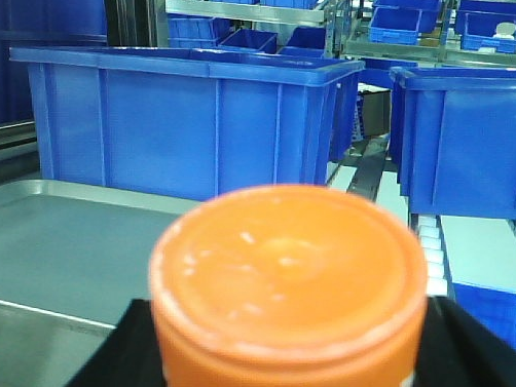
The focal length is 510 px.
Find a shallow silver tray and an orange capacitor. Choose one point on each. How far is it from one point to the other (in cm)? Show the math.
Shallow silver tray: pixel (58, 241), depth: about 47.6 cm
Orange capacitor: pixel (288, 272), depth: about 8.2 cm
Offset in the image plane: about 21.2 cm
Depth offset = 47.6 - 8.2 = 39.4 cm
Total distance = sqrt(offset in the image plane^2 + depth offset^2) = sqrt(21.2^2 + 39.4^2) = 44.7 cm
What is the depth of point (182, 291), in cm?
8.0
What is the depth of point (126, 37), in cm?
92.9
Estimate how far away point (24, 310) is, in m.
0.34
